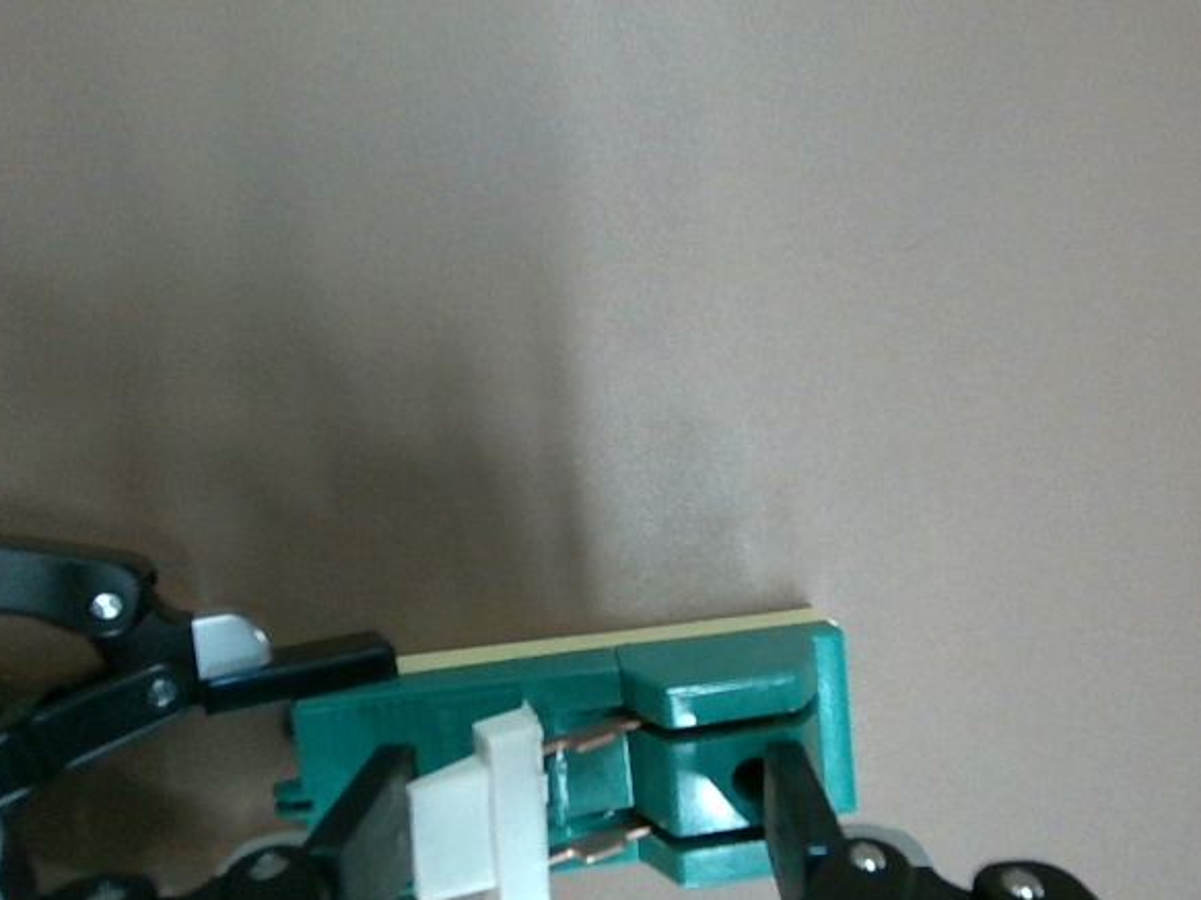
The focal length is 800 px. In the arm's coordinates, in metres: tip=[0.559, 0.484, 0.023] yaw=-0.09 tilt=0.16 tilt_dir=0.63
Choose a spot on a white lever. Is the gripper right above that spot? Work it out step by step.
White lever: pixel (481, 812)
Spot straight below the gripper: (588, 785)
Gap right in the picture: about -0.020 m
Gap up in the picture: about 0.003 m
Picture right, in the arm's axes = (cos(yaw), sin(yaw)) = (cos(-0.09), sin(-0.09)) = (0.996, -0.090)
Picture up, in the arm's axes = (-sin(yaw), cos(yaw)) = (0.090, 0.996)
Move = gap right * picture right + gap up * picture up = -0.020 * (0.996, -0.090) + 0.003 * (0.090, 0.996) = (-0.020, 0.005) m
Target = tip + move = (0.559, 0.484) + (-0.020, 0.005) = (0.539, 0.489) m
Length of the move = sqrt((-0.020)^2 + 0.005^2) = 0.021 m
Lined up (within 0.02 m)? 0.021 >= 0.02, so no
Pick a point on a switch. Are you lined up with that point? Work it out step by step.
Switch: pixel (730, 690)
Spot straight below the gripper: (588, 785)
Gap right in the picture: about 0.027 m
Gap up in the picture: about 0.023 m
Picture right, in the arm's axes = (cos(yaw), sin(yaw)) = (cos(-0.09), sin(-0.09)) = (0.996, -0.090)
Picture up, in the arm's axes = (-sin(yaw), cos(yaw)) = (0.090, 0.996)
Move = gap right * picture right + gap up * picture up = 0.027 * (0.996, -0.090) + 0.023 * (0.090, 0.996) = (0.029, 0.020) m
Target = tip + move = (0.559, 0.484) + (0.029, 0.020) = (0.588, 0.504) m
Length of the move = sqrt(0.029^2 + 0.020^2) = 0.035 m
Lined up (within 0.02 m)? 0.035 >= 0.02, so no
